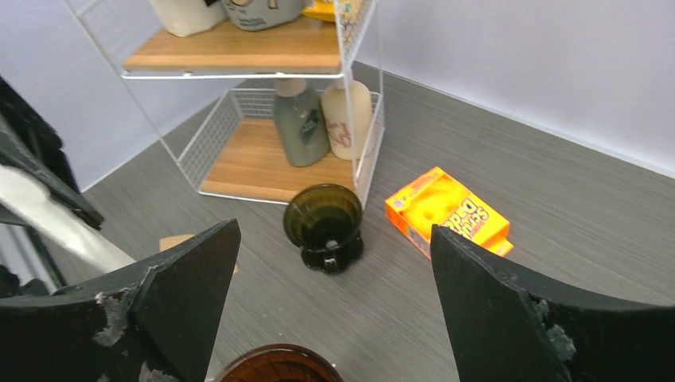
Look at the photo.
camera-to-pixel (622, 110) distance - 0.514 m
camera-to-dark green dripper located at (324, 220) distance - 0.507 m
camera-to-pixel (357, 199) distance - 0.457 m
